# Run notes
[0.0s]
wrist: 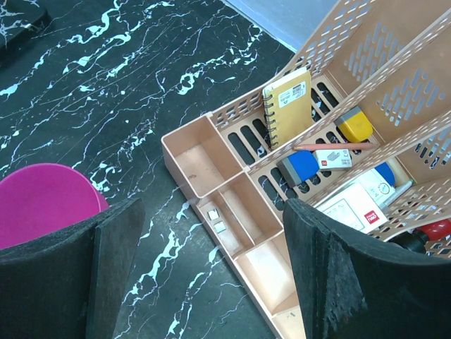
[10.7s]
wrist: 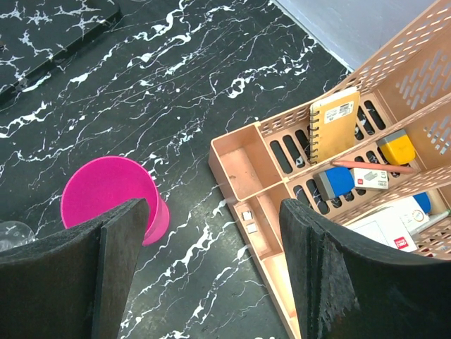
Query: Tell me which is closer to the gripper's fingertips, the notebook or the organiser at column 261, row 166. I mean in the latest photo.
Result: The organiser
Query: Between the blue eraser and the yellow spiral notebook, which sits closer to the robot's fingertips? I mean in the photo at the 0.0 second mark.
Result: The yellow spiral notebook
